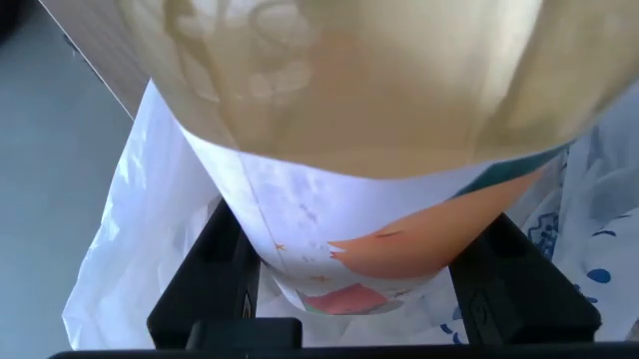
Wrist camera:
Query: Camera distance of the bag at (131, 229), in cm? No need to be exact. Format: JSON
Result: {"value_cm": 13}
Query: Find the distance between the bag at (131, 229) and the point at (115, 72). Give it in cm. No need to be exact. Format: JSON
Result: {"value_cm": 18}
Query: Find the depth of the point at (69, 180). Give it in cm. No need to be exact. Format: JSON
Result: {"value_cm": 101}
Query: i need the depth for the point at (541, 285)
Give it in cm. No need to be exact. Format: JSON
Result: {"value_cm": 8}
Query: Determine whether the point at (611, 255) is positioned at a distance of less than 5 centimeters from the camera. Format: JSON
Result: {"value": false}
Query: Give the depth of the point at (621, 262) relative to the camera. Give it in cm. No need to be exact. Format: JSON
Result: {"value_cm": 11}
